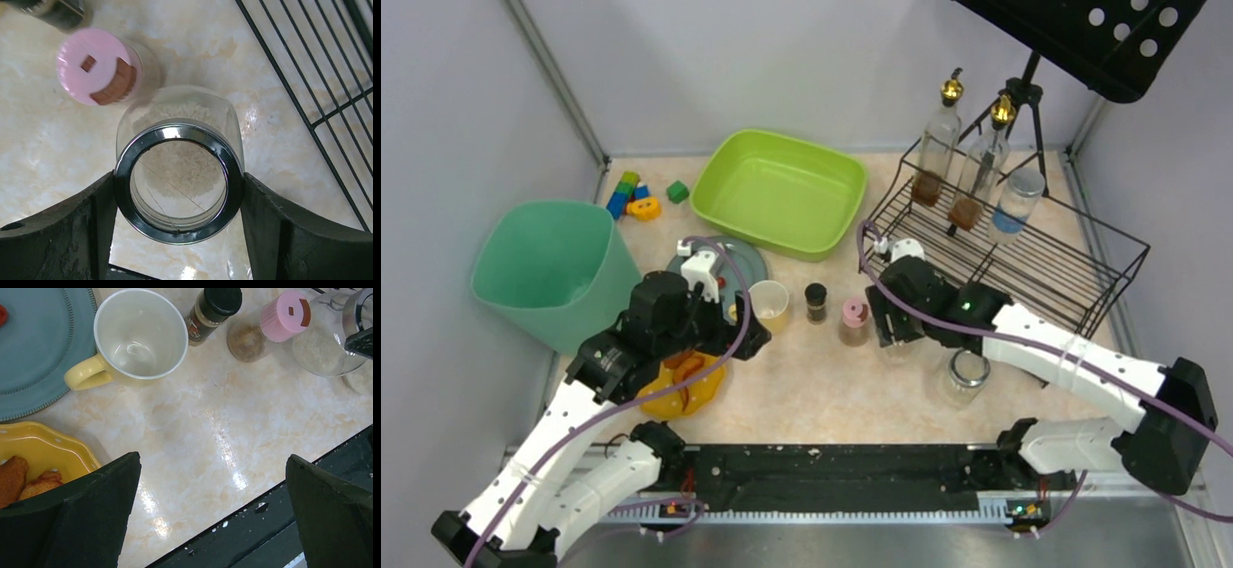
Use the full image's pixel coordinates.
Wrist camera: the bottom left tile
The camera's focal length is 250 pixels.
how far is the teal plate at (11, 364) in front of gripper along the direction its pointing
5.5 in
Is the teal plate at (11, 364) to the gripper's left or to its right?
left
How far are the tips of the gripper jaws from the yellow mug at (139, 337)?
8.4 in
